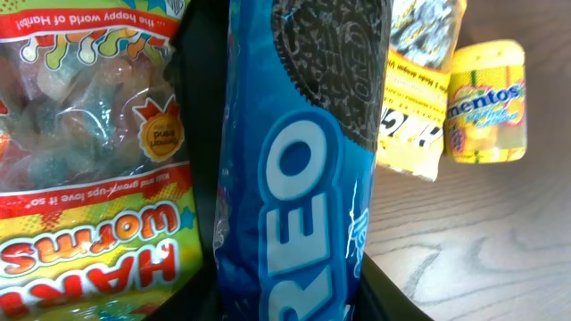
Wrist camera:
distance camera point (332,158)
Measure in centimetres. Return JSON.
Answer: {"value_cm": 6.3}
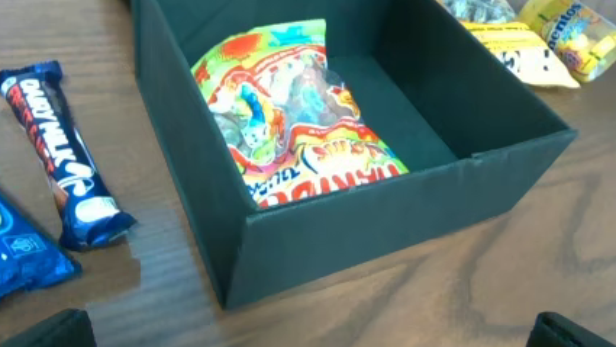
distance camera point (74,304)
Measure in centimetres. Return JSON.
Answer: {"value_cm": 21.6}
